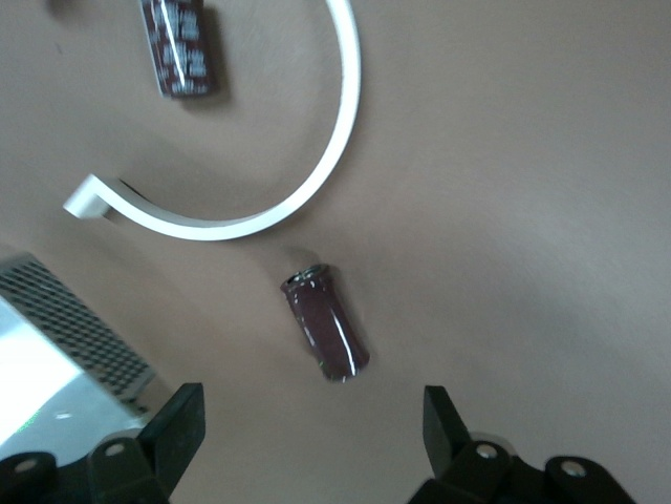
how to center the jaws on the capacitor located at (325, 322)? left or right, up or down, how much
Answer: 0 cm to the right and 2 cm up to line up with the capacitor located at (325, 322).
how far left or right do the fingers have to go to be in line with the grey box located at (64, 345)
Answer: My estimate is 14 cm to the left.
Along the approach direction, how far must the gripper still advance to reach the capacitor located at (325, 322)?
Answer: Roughly 7 cm.
If the end effector travels 3.6 cm straight along where it's pointed, does it stop short of the white curved clip located at (306, 189)? True or false?
Answer: true
Say the move that gets the fingers lined up with the white curved clip located at (306, 189).
Answer: Move the gripper 1 cm to the left and 9 cm up.
Is the grey box located at (64, 345) still farther away than 3 cm along the line the tool tip is pointing? True or false?
Answer: true
